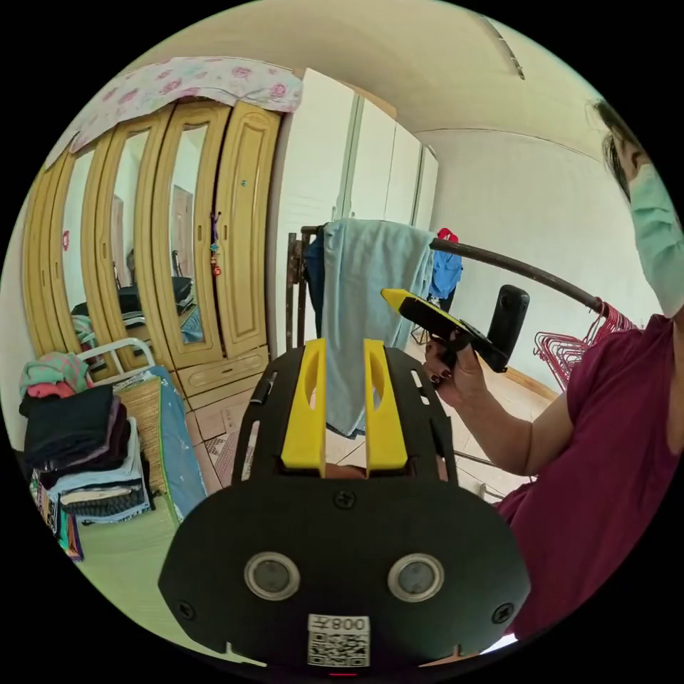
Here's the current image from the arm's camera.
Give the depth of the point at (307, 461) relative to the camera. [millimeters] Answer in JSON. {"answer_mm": 63}
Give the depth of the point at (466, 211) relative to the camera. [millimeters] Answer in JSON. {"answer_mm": 2606}
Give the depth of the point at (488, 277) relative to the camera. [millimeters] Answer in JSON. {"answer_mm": 2833}
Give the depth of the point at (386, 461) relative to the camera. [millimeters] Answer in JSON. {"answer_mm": 63}
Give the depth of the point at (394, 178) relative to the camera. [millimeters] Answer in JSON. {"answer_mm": 1880}
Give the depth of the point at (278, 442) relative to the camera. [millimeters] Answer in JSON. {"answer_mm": 68}
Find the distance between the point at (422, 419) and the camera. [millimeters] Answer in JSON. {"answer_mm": 76}
